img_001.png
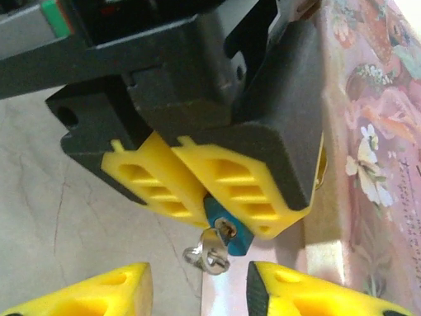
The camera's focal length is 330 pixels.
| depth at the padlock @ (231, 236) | 10 cm. |
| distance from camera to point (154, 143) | 8 cm. |
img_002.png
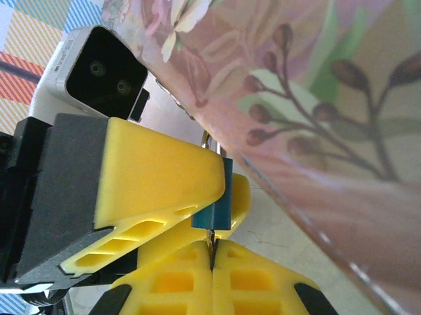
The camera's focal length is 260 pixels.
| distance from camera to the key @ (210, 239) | 9 cm. |
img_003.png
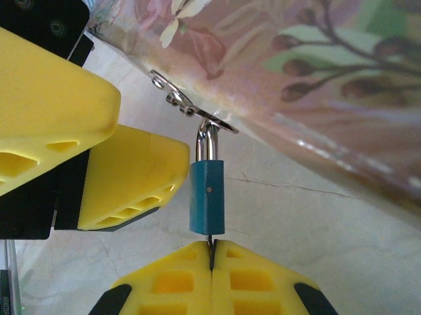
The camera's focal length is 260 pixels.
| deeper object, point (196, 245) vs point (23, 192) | Point (23, 192). |
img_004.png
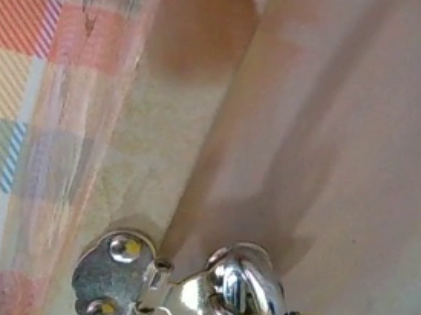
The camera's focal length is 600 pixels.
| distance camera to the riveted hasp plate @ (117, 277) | 10 cm. |
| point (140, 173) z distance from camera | 9 cm. |
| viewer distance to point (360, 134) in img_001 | 14 cm. |
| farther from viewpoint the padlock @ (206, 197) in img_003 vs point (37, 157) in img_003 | The padlock @ (206, 197) in img_003. |
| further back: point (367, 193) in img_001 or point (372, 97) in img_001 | Point (372, 97) in img_001. |
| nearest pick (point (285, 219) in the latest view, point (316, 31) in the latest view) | Point (316, 31) in the latest view. |
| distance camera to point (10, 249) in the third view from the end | 9 cm. |
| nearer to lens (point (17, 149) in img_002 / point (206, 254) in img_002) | Point (206, 254) in img_002. |
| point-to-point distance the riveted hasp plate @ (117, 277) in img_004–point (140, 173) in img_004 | 2 cm. |
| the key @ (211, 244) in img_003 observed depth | 9 cm. |
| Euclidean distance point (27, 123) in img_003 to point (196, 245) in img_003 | 6 cm. |
